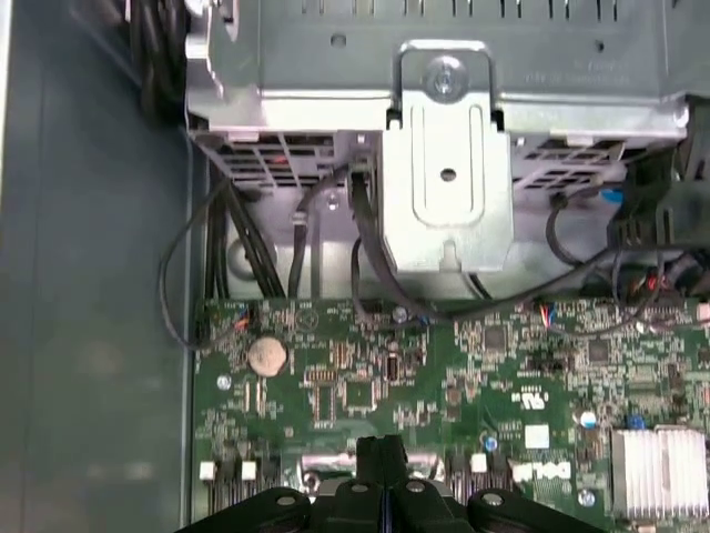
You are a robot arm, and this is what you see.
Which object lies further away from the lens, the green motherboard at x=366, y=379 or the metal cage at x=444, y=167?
green motherboard

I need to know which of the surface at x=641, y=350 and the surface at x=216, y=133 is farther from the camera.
surface at x=641, y=350

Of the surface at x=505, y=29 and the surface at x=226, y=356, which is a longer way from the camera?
surface at x=226, y=356

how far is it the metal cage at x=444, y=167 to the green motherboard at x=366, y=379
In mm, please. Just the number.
125

